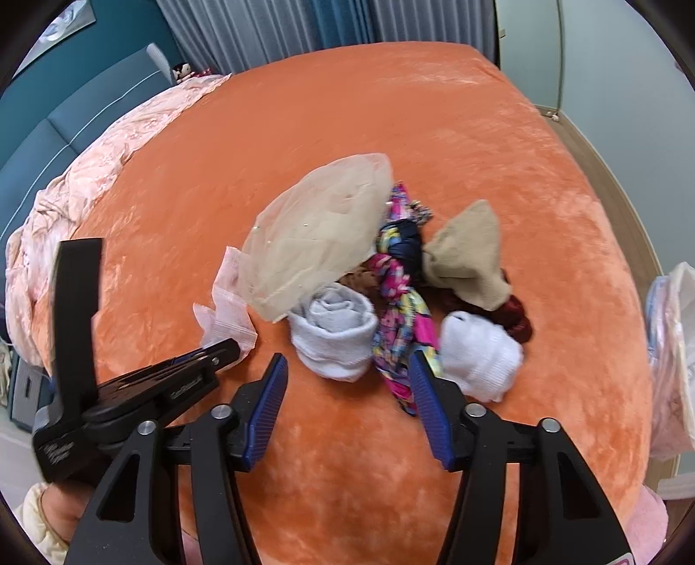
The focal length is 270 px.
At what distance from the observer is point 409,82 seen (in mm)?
488

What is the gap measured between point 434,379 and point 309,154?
1.248ft

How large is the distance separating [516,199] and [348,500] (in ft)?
1.091

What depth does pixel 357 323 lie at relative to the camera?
156mm

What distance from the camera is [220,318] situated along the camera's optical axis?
0.686ft

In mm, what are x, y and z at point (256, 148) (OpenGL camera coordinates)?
(-171, 267, -429)

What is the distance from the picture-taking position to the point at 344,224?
167 mm

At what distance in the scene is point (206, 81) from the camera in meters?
1.099

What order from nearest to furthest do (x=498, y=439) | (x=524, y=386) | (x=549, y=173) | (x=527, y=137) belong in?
1. (x=498, y=439)
2. (x=524, y=386)
3. (x=549, y=173)
4. (x=527, y=137)

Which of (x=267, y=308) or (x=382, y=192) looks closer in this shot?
(x=267, y=308)

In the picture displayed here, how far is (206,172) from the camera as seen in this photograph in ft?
1.411

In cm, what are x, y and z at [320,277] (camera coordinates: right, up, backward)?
(-1.7, 0.9, -16.0)

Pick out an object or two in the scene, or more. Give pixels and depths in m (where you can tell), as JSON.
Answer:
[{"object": "white sock", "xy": [478, 357], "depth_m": 0.141}, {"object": "white bag", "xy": [671, 357]}, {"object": "pink quilt", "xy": [87, 187]}, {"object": "strip", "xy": [226, 300], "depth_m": 0.215}, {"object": "rolled grey sock", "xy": [335, 330], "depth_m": 0.152}, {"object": "tan cloth", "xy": [469, 257], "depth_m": 0.143}]

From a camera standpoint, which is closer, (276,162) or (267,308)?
(267,308)

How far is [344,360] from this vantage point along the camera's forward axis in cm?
15.6

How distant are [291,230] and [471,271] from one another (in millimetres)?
113

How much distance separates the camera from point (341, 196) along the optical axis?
6.88 inches

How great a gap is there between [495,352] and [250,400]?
131 millimetres
